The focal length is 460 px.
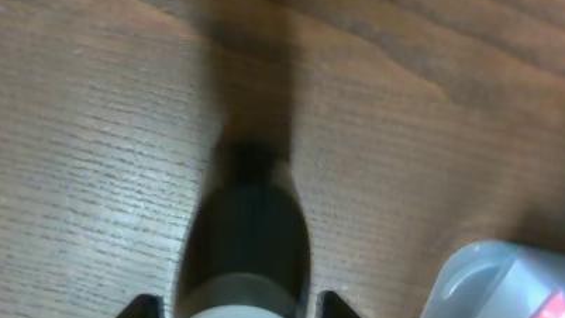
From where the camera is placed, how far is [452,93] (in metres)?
0.174

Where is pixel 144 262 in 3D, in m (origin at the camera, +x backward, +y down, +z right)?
(-0.179, 0.042, -0.056)

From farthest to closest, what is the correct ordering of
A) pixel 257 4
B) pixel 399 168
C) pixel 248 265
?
pixel 399 168, pixel 257 4, pixel 248 265

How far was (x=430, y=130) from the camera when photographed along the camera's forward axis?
177mm

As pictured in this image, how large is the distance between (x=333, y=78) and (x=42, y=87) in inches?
4.13

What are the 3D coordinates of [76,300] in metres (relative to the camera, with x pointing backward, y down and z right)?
(-0.181, 0.059, -0.085)

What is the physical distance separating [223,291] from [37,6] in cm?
12.4

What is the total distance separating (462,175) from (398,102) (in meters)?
0.039

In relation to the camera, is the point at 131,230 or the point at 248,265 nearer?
the point at 248,265

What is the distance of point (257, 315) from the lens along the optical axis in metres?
0.080

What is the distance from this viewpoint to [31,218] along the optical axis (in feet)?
0.554

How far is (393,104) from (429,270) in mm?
71

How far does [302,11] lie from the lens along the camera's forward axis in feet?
0.524

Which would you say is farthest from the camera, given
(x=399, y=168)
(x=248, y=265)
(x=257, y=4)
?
(x=399, y=168)

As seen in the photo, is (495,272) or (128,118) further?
(495,272)

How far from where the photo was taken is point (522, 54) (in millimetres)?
173

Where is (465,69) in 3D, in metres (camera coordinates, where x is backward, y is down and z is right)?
(-0.172, -0.032, 0.065)

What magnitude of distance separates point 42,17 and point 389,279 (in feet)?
0.543

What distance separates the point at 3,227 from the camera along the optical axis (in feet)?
0.553

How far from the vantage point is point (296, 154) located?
0.174 meters

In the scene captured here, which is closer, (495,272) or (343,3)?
(343,3)

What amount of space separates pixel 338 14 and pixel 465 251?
0.107 metres

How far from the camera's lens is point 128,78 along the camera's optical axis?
6.25 inches
